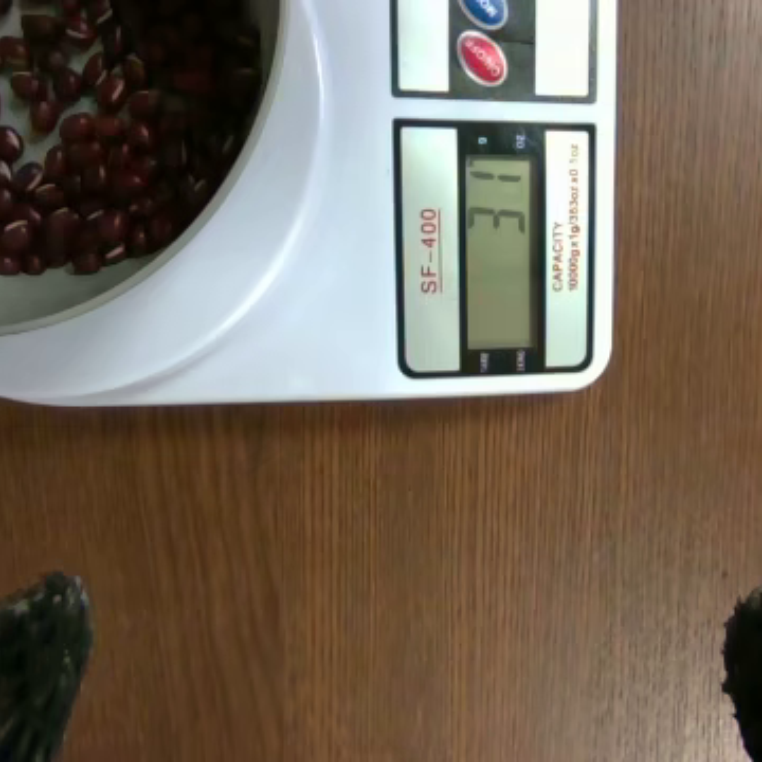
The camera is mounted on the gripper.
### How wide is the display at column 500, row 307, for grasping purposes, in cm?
around 1.9 cm

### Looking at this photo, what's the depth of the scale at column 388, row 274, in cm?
around 18.5 cm

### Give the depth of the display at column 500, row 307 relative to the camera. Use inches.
around 7.5 in

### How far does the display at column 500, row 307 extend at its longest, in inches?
around 2.0 in

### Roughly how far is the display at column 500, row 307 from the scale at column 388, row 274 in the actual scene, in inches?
around 1.3 in

